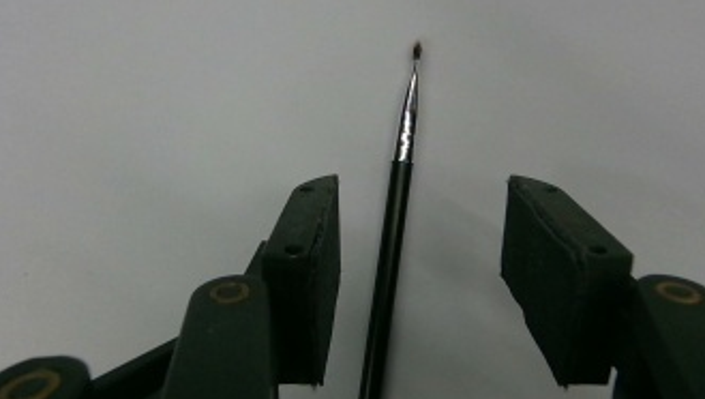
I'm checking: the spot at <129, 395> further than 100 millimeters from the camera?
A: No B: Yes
A
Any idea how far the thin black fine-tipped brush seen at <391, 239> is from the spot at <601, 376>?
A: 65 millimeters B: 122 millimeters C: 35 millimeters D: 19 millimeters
A
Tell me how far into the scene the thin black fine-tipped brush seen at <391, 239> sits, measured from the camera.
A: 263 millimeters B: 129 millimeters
B
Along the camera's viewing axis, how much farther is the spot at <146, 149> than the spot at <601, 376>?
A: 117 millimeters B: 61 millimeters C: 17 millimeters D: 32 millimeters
B
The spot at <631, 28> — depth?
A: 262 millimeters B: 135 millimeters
B
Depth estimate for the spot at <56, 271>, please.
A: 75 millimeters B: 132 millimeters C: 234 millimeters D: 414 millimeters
B
